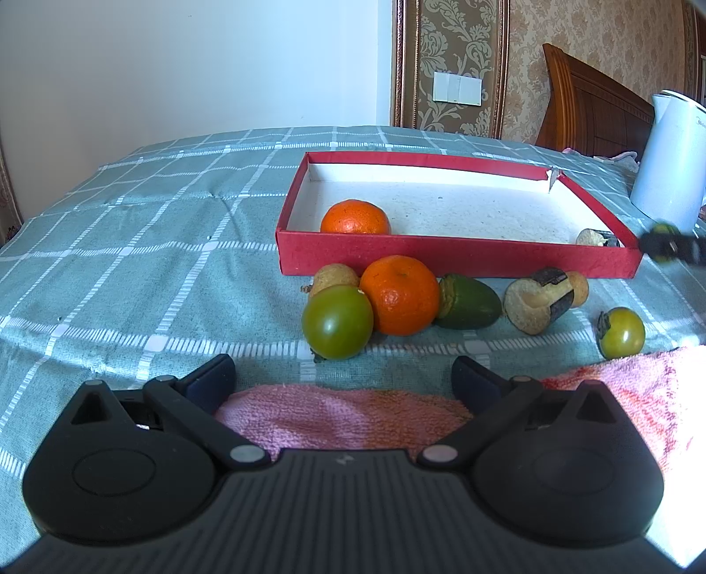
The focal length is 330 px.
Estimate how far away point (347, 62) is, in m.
0.777
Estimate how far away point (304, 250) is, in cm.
20.3
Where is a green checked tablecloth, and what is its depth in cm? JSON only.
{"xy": [133, 265], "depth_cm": 23.0}
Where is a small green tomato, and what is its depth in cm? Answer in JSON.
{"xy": [619, 334], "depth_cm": 14.0}
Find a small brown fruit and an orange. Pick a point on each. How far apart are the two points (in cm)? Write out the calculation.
Small brown fruit: pixel (332, 275), depth ≈ 17.5 cm
Orange: pixel (354, 218), depth ≈ 20.2 cm
Gap in the image plane ≈ 3.8 cm
Depth gap = 20.2 - 17.5 = 2.7 cm
Distance = √(gap in the image plane² + depth gap²) = √(3.8² + 2.7²) = 4.7 cm
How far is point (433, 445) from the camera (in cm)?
6.3
